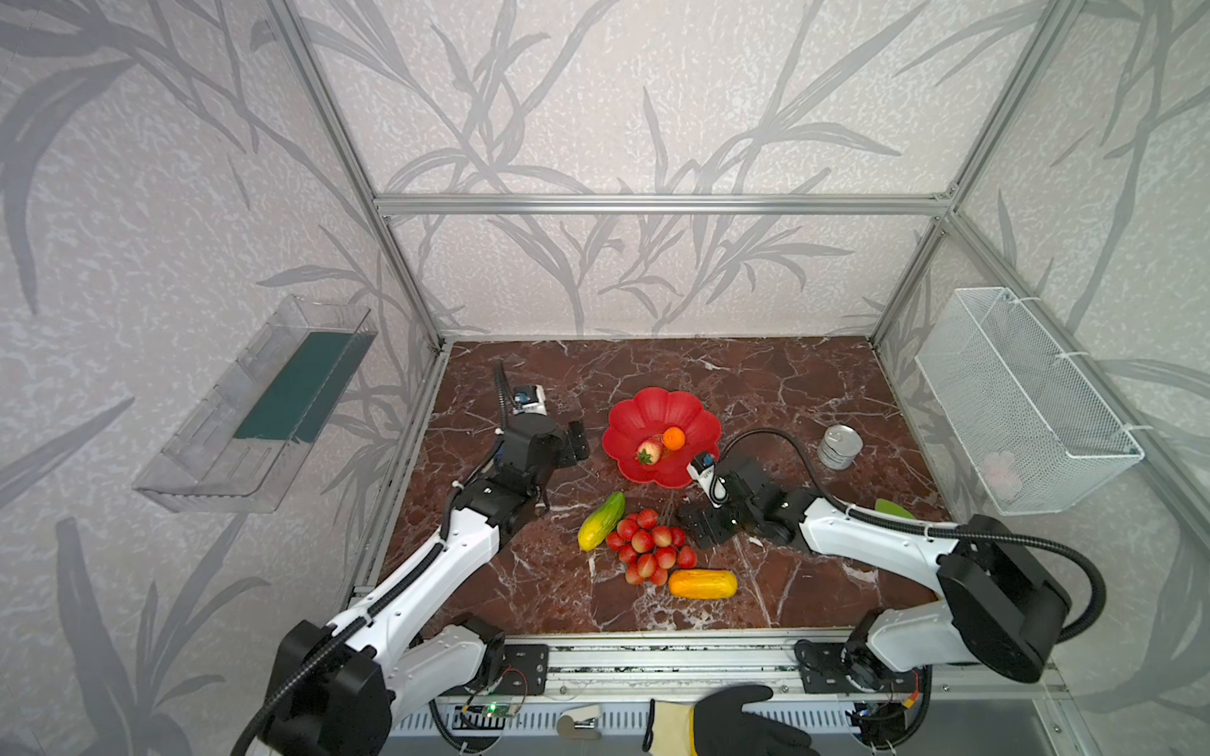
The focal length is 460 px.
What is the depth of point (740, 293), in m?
1.181
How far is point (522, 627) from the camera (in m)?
0.799
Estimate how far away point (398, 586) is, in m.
0.459
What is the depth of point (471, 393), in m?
1.126
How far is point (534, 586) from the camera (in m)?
0.843
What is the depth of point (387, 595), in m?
0.450
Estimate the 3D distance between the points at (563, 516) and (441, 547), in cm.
43.4
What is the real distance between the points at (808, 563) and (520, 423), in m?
0.610
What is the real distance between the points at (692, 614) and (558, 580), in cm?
24.7
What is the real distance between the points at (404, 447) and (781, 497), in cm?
84.8
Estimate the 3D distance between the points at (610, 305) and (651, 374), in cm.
21.1
